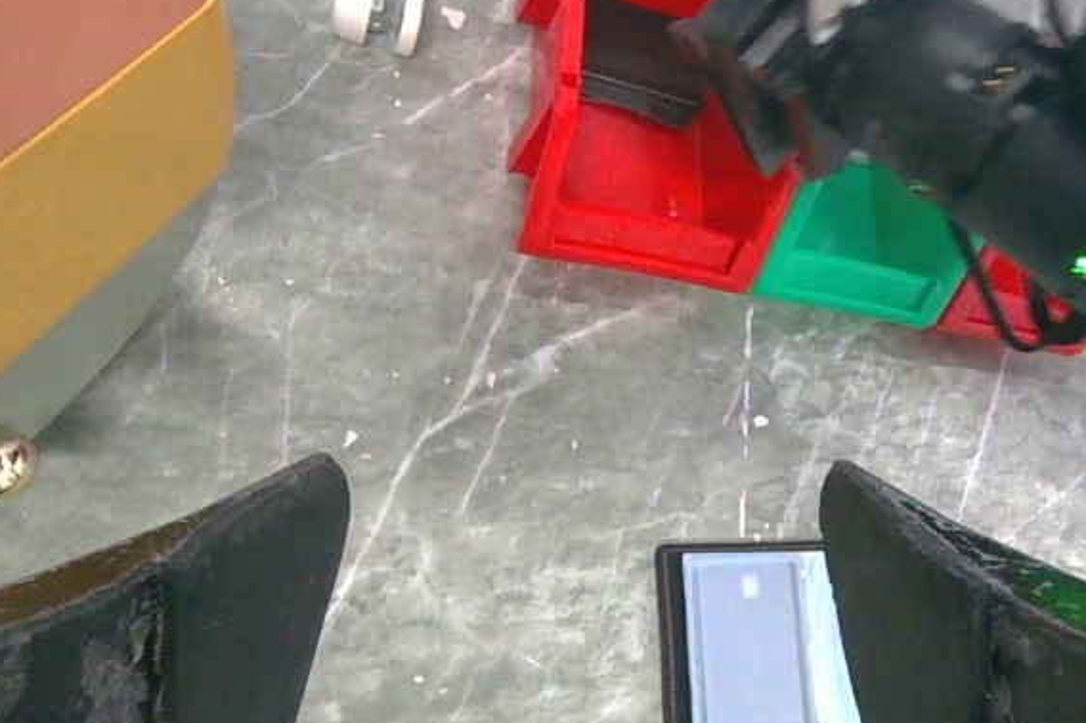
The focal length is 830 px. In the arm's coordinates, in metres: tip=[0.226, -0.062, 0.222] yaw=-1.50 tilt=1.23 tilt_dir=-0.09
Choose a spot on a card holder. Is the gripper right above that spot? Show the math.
Card holder: pixel (760, 708)
Where the gripper would land: (374, 562)
Offset right in the image: about 0.178 m
Offset up in the image: about -0.059 m
Image right, in the arm's axes = (cos(yaw), sin(yaw)) = (cos(-1.50), sin(-1.50)) = (0.071, -0.997)
Image up, in the arm's axes = (-sin(yaw), cos(yaw)) = (0.997, 0.071)
Move = offset right * image right + offset up * image up = 0.178 * (0.071, -0.997) + (-0.059) * (0.997, 0.071) = (-0.046, -0.182) m
New position = tip + move = (0.226, -0.062) + (-0.046, -0.182) = (0.180, -0.244) m
Distance to move = sqrt((-0.046)^2 + (-0.182)^2) = 0.188 m
Lined up (within 0.02 m)? 0.188 >= 0.02, so no
